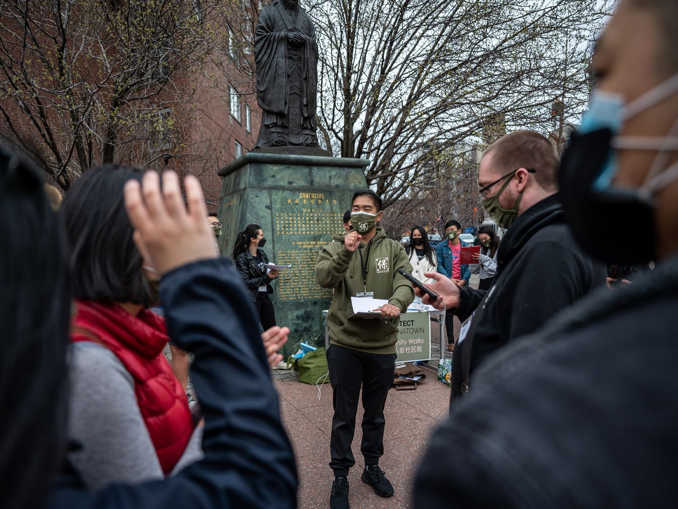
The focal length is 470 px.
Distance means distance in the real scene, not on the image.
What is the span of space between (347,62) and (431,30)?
2315 millimetres

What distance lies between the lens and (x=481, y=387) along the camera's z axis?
0.62 m

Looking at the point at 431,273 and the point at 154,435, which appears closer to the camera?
the point at 154,435

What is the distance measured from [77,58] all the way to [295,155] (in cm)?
704

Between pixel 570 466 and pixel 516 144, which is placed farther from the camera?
pixel 516 144

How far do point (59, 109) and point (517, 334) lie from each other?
931 cm

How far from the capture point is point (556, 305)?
187 cm

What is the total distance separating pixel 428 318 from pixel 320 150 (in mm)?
3806

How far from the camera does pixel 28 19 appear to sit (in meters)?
7.81

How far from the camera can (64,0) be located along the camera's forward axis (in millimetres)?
8042

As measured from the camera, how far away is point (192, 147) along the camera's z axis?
1620cm

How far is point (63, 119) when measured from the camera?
9117 mm

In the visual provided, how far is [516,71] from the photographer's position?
1199cm

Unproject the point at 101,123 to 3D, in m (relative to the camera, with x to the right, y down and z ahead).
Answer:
(-4.44, -2.46, 8.68)

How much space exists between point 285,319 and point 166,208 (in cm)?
626

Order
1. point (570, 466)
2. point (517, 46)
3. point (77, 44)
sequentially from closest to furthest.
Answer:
1. point (570, 466)
2. point (77, 44)
3. point (517, 46)

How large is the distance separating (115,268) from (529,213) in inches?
69.2

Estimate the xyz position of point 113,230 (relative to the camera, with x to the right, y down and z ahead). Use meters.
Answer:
(-0.61, -0.07, 1.26)

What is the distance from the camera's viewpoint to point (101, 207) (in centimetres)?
127

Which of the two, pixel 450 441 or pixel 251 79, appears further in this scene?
pixel 251 79

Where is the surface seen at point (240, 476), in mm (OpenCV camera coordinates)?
(-169, 381, 806)

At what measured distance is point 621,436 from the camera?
496mm

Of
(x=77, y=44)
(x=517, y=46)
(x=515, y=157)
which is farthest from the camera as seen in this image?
(x=517, y=46)
